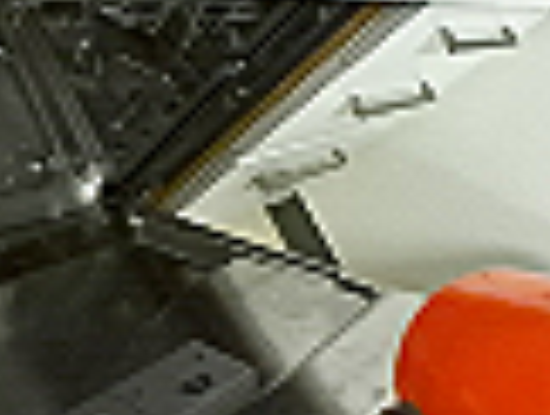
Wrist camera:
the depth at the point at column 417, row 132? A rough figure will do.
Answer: About 131 cm
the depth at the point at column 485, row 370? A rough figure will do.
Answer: About 13 cm
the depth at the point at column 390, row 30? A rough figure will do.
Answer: About 72 cm
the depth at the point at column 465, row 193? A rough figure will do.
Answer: About 127 cm
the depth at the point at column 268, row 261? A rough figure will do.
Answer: About 81 cm
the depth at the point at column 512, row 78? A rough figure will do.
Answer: About 115 cm
